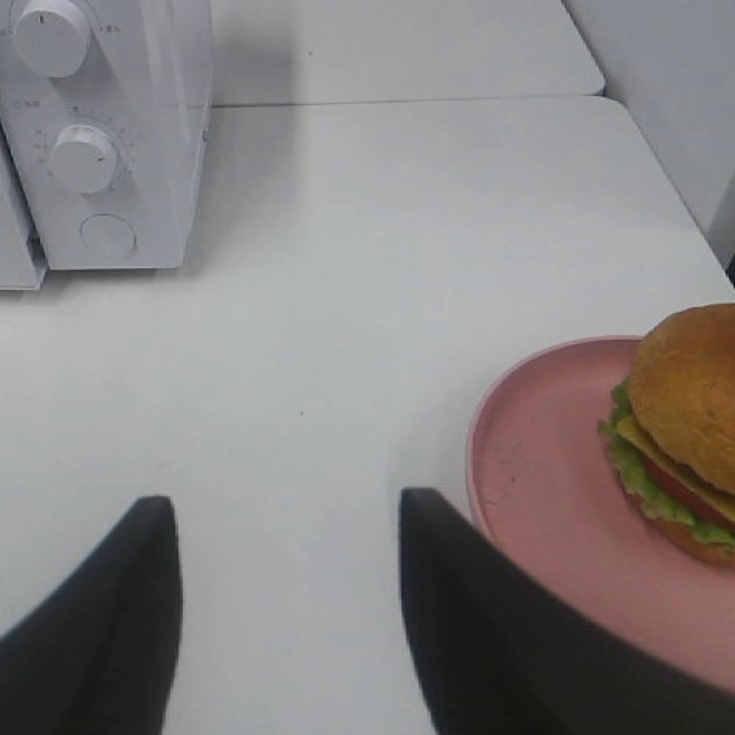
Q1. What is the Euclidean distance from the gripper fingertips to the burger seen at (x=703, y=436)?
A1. approximately 28.2cm

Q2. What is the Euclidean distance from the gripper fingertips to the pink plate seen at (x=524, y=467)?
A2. approximately 32.8cm

